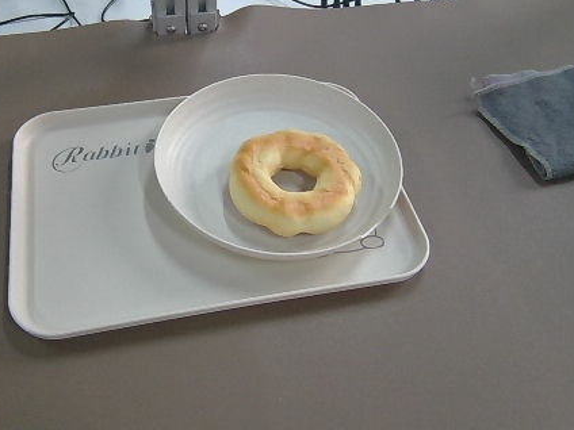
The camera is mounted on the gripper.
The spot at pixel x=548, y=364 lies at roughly 44.2cm from the camera.
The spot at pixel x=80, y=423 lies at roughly 38.5cm from the camera.
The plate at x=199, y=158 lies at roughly 52.2cm from the camera.
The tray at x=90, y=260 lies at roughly 45.6cm from the camera.
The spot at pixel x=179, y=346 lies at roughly 42.3cm from the camera.
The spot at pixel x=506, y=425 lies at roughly 41.3cm from the camera.
